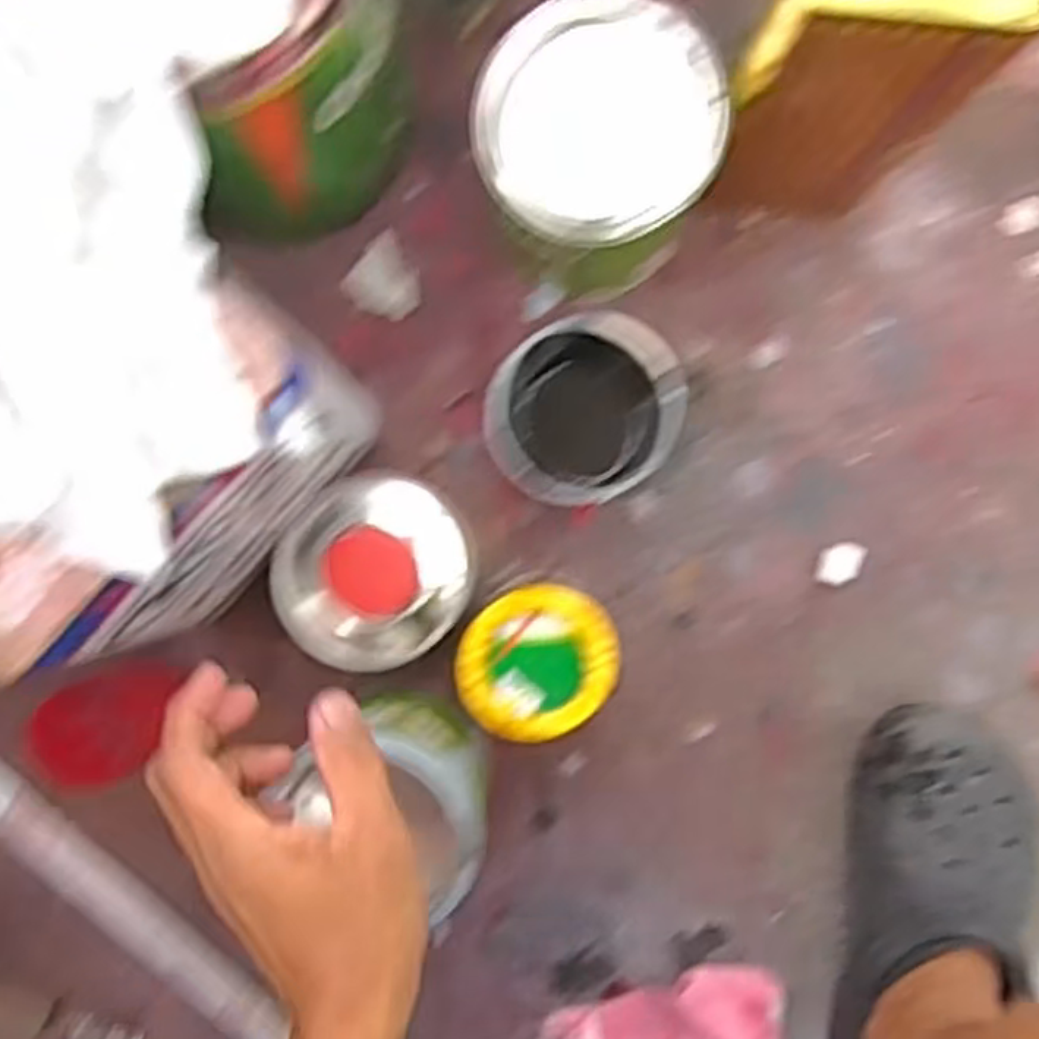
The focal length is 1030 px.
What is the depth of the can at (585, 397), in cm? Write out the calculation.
Edges: (483, 409), (688, 409)
Real size ≈ 11.4 cm
Size in pixels = 688 - 483 = 205 px
Distance from the camera = focal length × real size / size in pixels = 1030 × 11.4 / 205 = 57.3 cm
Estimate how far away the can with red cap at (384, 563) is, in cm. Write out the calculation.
Edges: (268, 575), (476, 575)
Real size ≈ 11.8 cm
Size in pixels = 476 - 268 = 208 px
Distance from the camera = focal length × real size / size in pixels = 1030 × 11.8 / 208 = 58.4 cm
